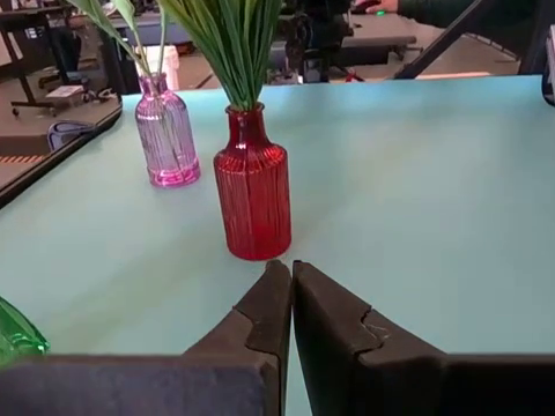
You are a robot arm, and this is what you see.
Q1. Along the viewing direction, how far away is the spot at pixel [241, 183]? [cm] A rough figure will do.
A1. 29 cm

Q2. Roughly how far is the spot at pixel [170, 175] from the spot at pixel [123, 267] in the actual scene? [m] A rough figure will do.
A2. 0.15 m

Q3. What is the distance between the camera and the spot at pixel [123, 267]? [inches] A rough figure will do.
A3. 13 in

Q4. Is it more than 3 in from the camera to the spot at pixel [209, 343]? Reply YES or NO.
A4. NO

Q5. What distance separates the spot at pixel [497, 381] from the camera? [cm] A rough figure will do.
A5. 4 cm

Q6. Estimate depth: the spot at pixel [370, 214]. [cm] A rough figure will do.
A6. 37 cm

